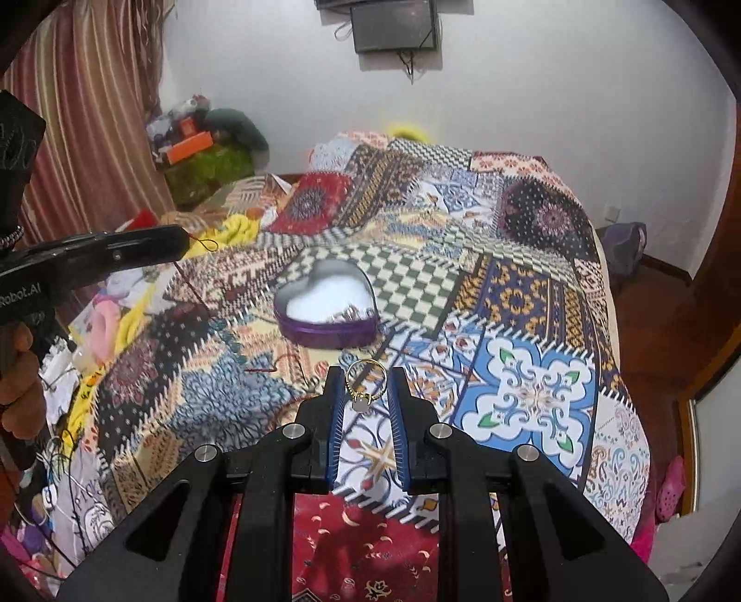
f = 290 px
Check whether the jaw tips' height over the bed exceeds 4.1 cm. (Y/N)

Y.

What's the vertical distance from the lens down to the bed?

About 21.6 cm.

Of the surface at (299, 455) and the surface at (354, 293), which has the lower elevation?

The surface at (354, 293).

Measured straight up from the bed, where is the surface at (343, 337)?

About 1.7 cm.

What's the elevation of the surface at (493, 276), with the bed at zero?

About 0.0 cm.

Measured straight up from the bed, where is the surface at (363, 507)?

About 1.9 cm.

